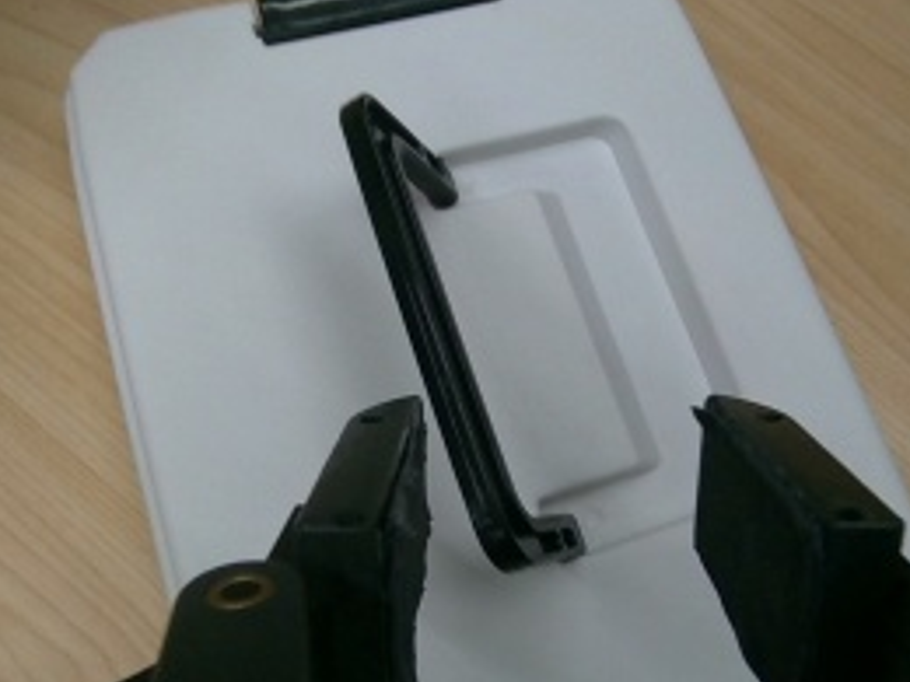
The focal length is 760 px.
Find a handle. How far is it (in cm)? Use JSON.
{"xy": [446, 351], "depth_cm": 14.6}
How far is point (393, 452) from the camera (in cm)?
8.8
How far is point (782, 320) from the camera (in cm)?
19.9
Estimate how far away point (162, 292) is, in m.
0.183
